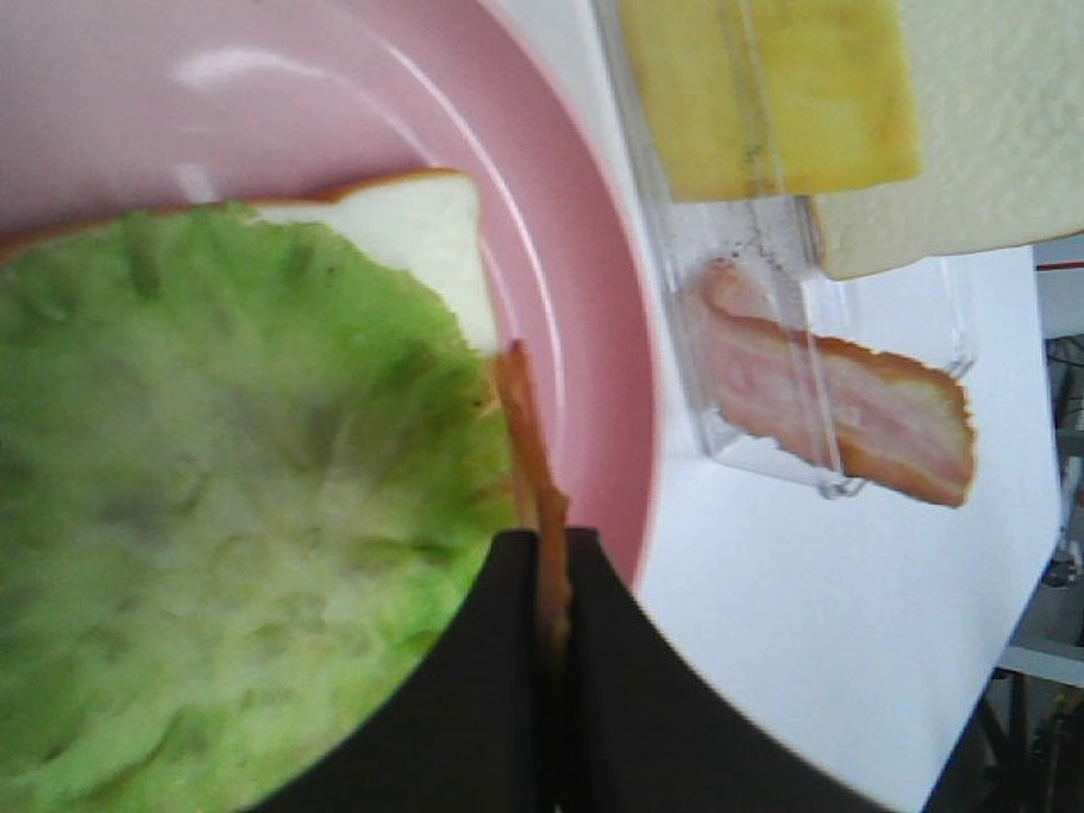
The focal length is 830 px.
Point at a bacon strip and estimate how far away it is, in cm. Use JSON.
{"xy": [905, 436], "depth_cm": 23.3}
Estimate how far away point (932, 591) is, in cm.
44.7
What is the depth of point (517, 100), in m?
0.197
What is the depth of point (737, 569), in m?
0.315
